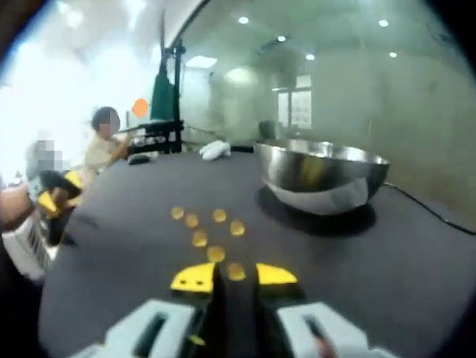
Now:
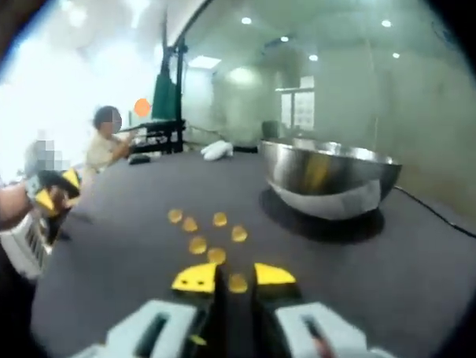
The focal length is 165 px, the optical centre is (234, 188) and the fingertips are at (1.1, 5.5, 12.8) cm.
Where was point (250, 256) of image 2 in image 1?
[248, 249]
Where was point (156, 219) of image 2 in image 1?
[157, 217]
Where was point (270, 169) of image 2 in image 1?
[265, 169]
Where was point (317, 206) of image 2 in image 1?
[309, 202]
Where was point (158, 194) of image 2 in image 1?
[159, 193]
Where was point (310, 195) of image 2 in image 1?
[302, 193]
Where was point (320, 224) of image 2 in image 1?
[314, 219]
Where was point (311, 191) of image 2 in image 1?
[303, 189]
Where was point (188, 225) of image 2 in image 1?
[190, 222]
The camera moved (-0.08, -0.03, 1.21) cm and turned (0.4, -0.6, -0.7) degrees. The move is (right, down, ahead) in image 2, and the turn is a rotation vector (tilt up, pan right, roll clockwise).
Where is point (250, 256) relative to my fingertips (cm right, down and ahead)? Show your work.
In image 1: (248, 249)
Lens distortion: small
Corrected for the turn = (248, 249) rotated by (-0.4, 0.6, 0.7) degrees = (249, 251)
Shift in y = 251 − 256 = -5 px, too small to triangulate
Depth ≈ 14.0 cm
Right of the camera ≈ 1.5 cm
Down from the camera ≈ 6.1 cm
From the fingertips = (right, down, depth) − fingertips = (1.5, 6.1, 14.0) − (1.1, 5.5, 12.8) = (0.4, 0.6, 1.2) cm
Would closing now pinch that exact spot? maybe
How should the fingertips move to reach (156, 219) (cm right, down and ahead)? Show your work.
In image 1: (157, 217)
Lens distortion: small
Corrected for the turn = (157, 217) rotated by (-0.4, 0.6, 0.7) degrees = (159, 217)
Shift in x = 159 − 156 = 3 px, too small to triangulate
Depth ≈ 19.7 cm
Right of the camera ≈ -10.3 cm
Down from the camera ≈ 4.1 cm
From the fingertips = (right, down, depth) − fingertips = (-10.3, 4.1, 19.7) − (1.1, 5.5, 12.8) = (-11.4, -1.4, 6.9) cm
Would closing now pinch that exact spot? no
